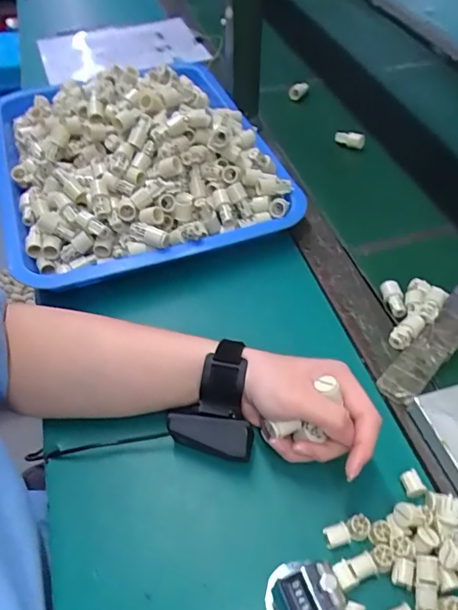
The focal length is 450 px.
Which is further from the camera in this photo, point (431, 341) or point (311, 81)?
point (311, 81)

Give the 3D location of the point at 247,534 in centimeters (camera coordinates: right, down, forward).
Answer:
(1.4, 17.9, 34.4)

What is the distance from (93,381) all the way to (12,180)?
320 millimetres

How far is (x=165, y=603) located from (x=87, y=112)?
522 mm

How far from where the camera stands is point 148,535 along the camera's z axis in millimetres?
349

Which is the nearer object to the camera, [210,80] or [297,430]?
[297,430]

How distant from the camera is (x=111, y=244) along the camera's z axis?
0.512m

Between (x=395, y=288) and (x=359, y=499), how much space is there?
233 mm

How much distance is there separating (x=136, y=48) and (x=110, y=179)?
56.2cm

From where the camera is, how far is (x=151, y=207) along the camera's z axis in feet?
1.636

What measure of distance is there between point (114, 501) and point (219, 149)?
399 mm

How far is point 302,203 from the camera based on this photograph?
54.9 cm

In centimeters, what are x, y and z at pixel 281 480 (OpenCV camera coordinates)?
(4.4, 14.7, 37.2)

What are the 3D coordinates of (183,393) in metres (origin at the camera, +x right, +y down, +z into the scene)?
(-0.039, 0.076, 0.385)

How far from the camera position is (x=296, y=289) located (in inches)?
19.90

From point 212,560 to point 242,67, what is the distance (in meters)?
0.724

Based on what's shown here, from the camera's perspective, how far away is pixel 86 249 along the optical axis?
507 millimetres

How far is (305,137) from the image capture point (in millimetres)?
1014

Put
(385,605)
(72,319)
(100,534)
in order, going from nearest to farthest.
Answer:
(385,605)
(100,534)
(72,319)

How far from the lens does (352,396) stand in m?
0.338

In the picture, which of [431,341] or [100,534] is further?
[431,341]

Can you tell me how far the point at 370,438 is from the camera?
319 mm

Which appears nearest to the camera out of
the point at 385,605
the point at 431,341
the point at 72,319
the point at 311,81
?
the point at 385,605
